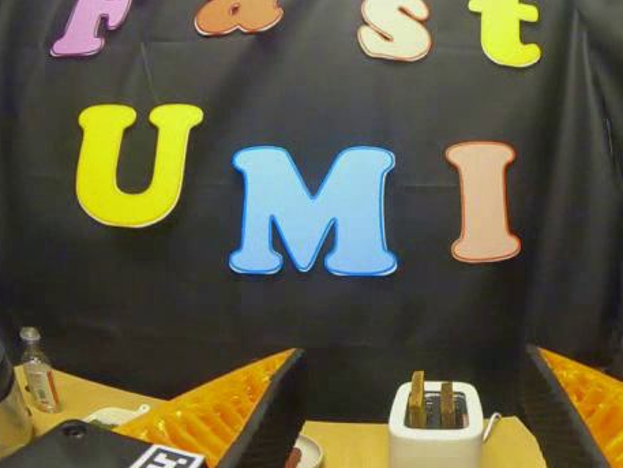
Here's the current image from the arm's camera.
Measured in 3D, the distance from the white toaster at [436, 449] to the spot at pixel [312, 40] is 102.1 centimetres.
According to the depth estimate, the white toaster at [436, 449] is 46.2 centimetres from the camera.
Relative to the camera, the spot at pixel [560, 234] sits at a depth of 91.8 centimetres.
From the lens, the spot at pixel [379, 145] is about 97.9 centimetres away.
